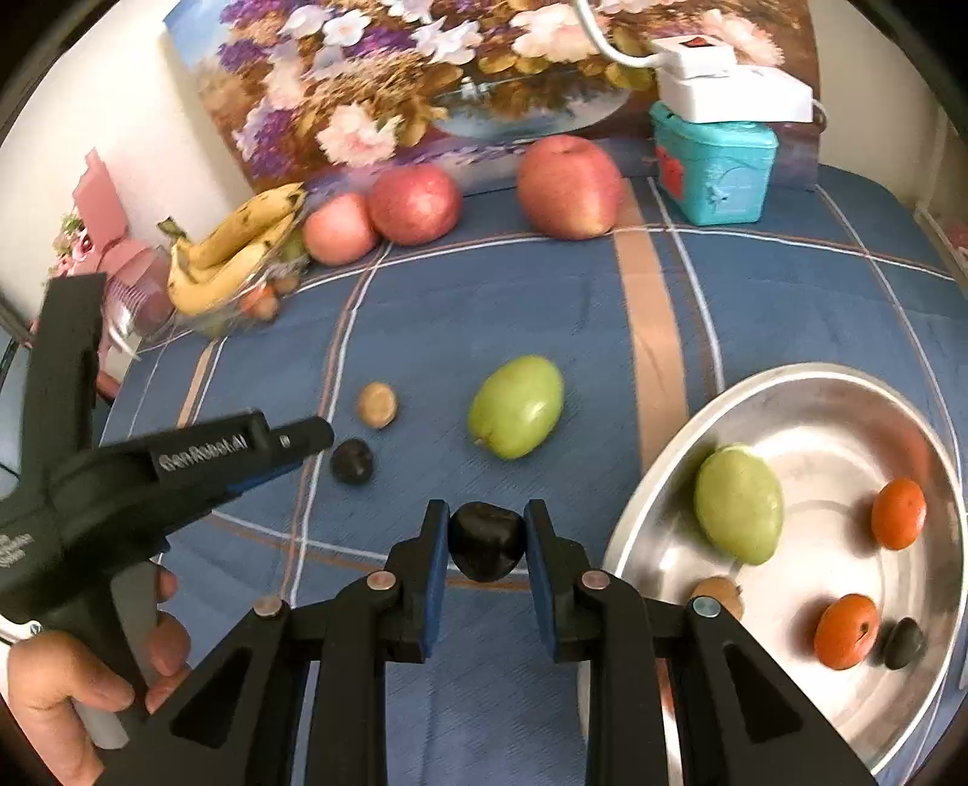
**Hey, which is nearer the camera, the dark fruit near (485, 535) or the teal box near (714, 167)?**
The dark fruit.

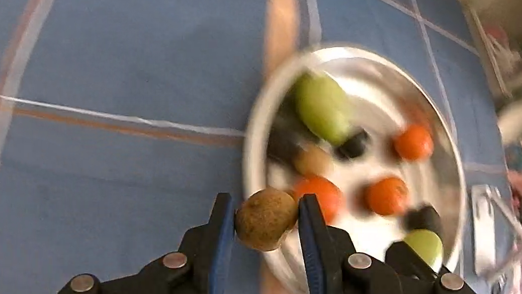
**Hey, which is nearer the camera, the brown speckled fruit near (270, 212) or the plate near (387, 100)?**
The brown speckled fruit.

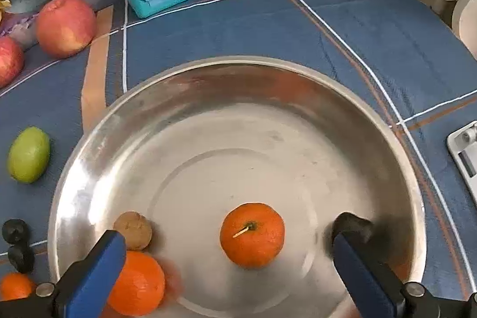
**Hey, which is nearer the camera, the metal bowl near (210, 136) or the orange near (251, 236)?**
The orange.

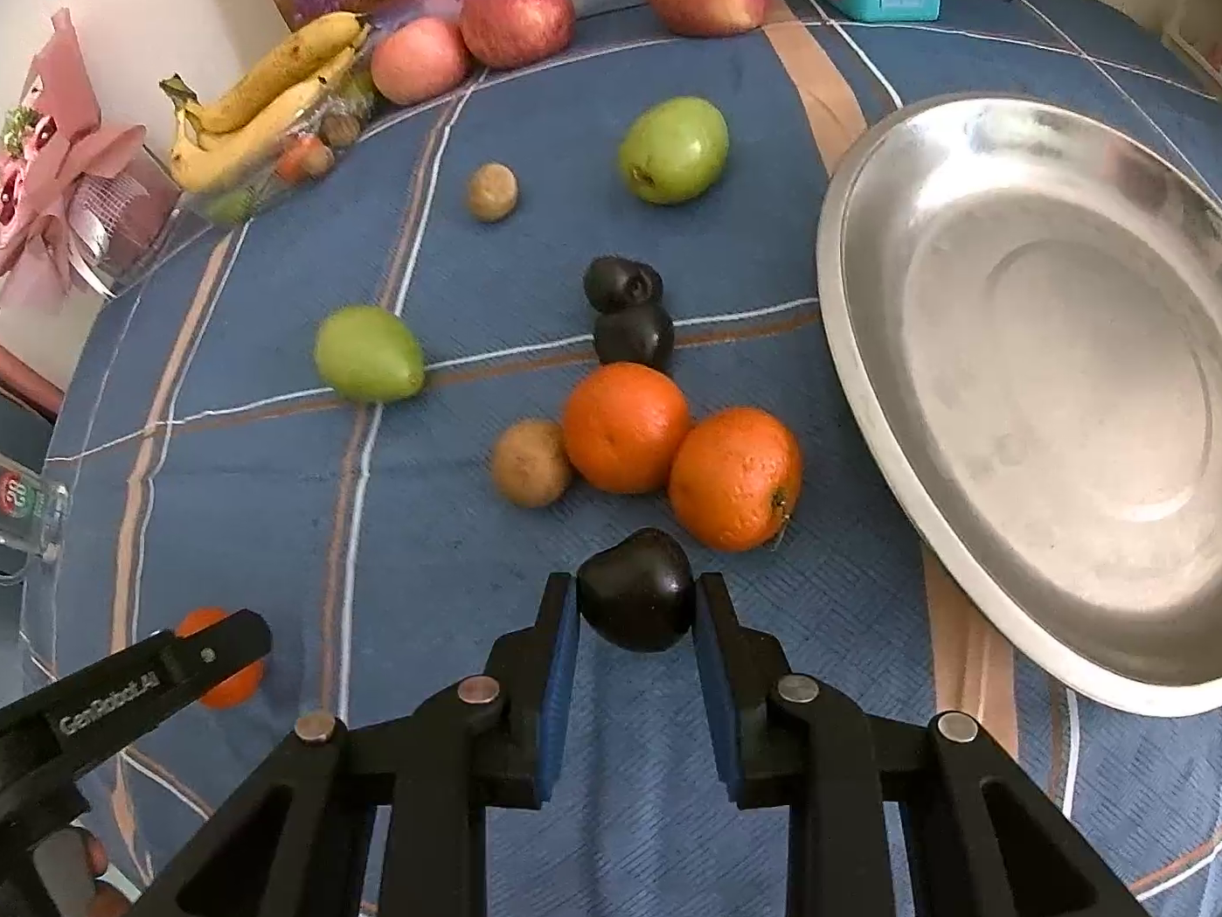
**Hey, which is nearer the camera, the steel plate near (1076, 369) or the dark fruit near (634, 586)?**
The dark fruit.

